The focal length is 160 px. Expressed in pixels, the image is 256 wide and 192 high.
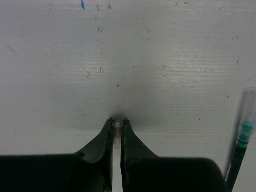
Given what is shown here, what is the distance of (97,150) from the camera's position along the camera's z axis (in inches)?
3.14

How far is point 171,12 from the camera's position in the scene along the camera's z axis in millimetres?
104

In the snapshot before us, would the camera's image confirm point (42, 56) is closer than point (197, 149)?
Yes

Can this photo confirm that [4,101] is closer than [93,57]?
No

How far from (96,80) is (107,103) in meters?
0.02

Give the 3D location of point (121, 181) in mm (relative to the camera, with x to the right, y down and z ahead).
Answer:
(-11, 105, 193)

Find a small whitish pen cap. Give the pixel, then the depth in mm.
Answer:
(117, 128), 141 mm

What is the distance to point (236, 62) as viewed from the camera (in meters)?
0.12

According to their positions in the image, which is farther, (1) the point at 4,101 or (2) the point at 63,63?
(1) the point at 4,101

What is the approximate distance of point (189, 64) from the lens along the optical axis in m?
0.12

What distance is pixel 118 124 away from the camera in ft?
0.47

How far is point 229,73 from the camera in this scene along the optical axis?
122mm

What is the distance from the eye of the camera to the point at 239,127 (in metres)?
0.14

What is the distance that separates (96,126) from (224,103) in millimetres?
120

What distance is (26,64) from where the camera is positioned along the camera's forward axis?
0.13 meters

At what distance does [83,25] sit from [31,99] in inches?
3.36

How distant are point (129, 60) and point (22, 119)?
124mm

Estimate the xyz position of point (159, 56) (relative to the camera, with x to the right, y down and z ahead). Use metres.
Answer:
(0.022, -0.031, 0.119)
